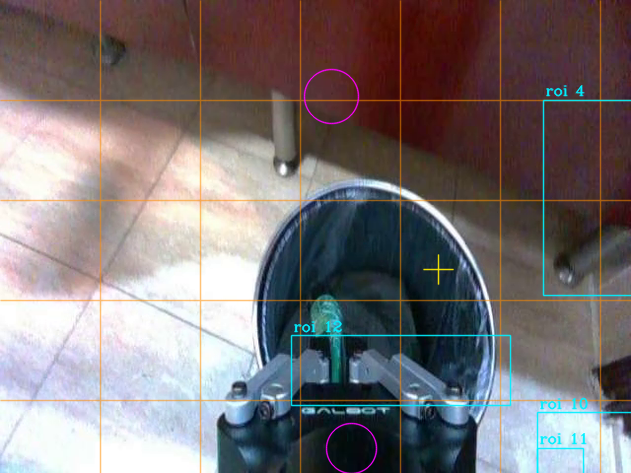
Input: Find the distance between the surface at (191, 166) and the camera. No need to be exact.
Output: 646 mm from the camera.
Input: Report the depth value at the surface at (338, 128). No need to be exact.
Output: Somewhere near 713 mm.
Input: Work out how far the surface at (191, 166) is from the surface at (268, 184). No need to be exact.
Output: Roughly 158 mm in a straight line.
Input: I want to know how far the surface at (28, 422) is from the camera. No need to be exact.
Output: Somewhere near 461 mm.
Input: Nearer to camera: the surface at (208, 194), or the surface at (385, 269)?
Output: The surface at (385, 269) is closest.
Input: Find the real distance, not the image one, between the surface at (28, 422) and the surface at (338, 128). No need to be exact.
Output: My estimate is 653 mm.
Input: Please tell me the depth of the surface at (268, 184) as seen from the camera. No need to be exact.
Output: Around 647 mm.
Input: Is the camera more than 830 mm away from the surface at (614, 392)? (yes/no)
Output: No
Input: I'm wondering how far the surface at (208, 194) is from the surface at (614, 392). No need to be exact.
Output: It's about 745 mm.
